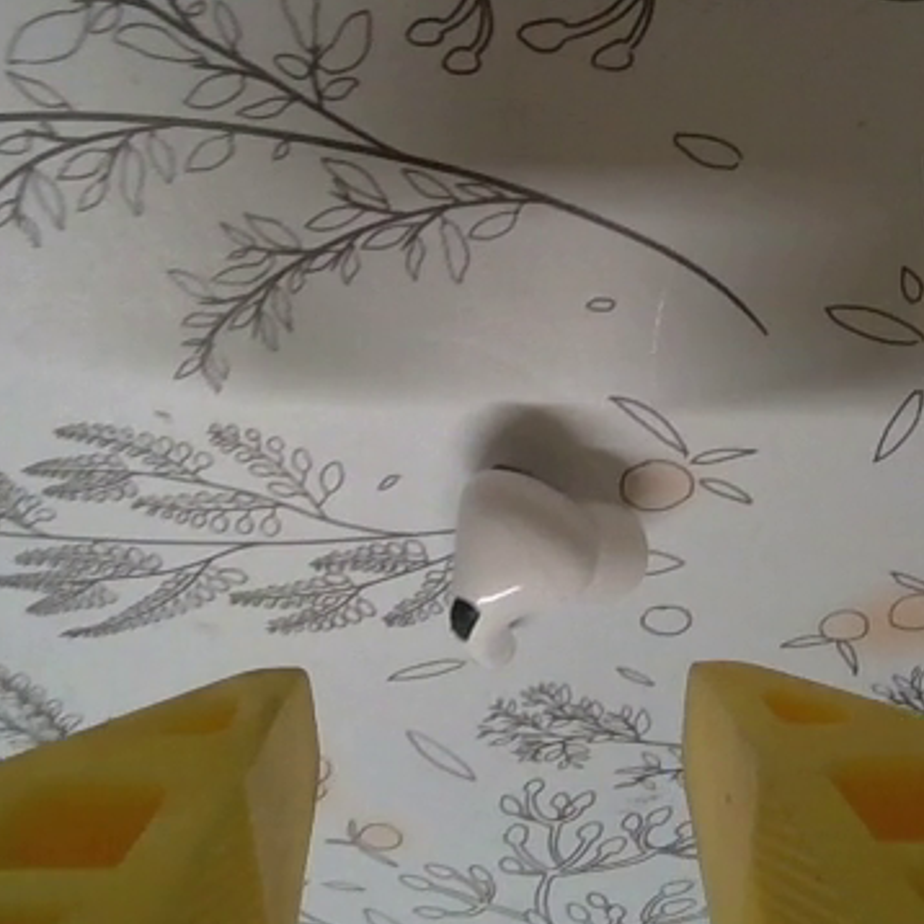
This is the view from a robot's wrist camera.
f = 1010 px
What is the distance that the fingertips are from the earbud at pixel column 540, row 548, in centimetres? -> 2.0
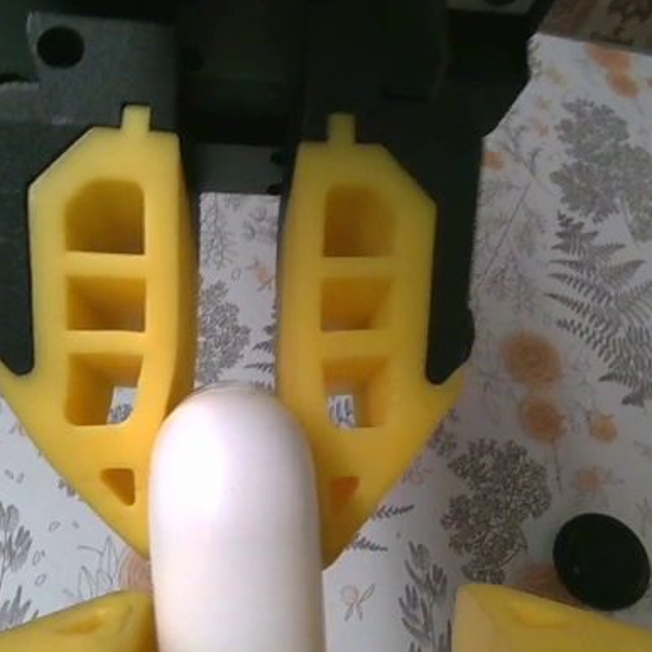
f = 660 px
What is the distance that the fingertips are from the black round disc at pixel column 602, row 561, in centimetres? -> 28.8
